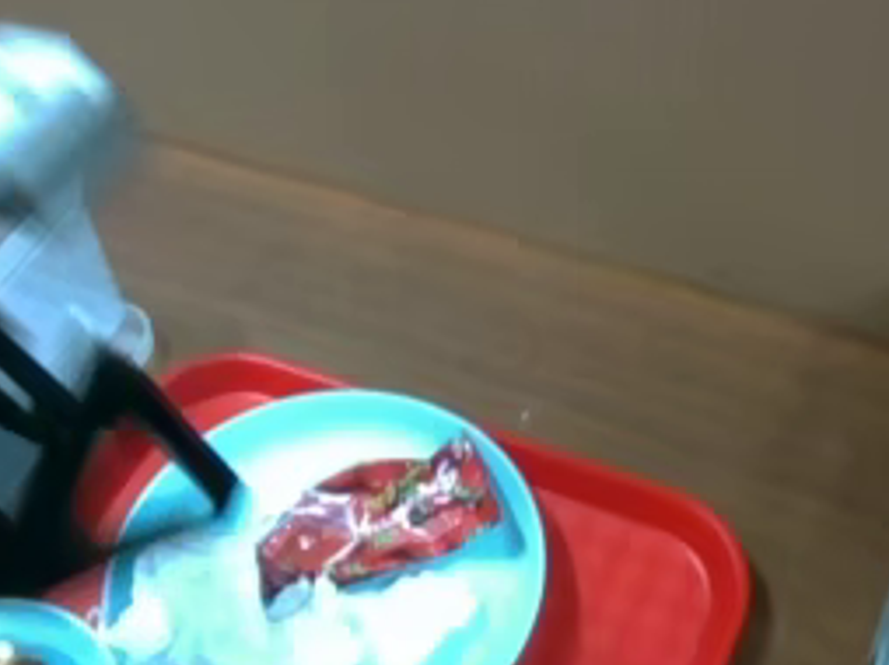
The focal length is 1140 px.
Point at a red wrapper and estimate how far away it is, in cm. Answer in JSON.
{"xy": [390, 516], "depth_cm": 49.7}
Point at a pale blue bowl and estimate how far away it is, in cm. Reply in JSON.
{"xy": [302, 435], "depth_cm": 52.3}
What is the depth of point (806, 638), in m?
0.47
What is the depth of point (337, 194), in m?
0.64
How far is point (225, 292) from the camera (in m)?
0.60
